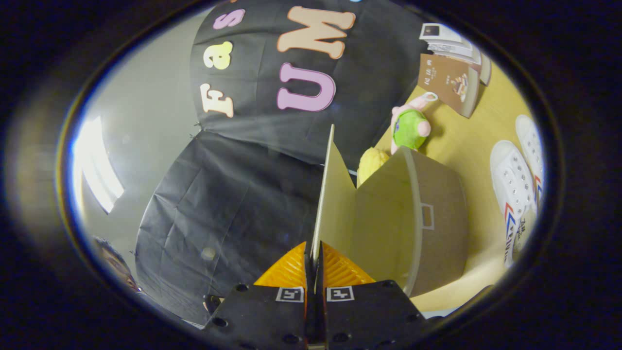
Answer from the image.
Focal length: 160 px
**Let me know whether the cardboard storage box located at column 427, row 218 is farther from the camera than 9 in.**
no

**Which one's further back, the yellow plush located at column 371, row 163 or pixel column 381, row 105? Answer in a sentence.**
Pixel column 381, row 105 is farther.

**Please compare pixel column 190, row 133 and pixel column 420, row 204 and say which is nearer to the camera. Answer in a sentence.**
Pixel column 420, row 204 is nearer the lens.

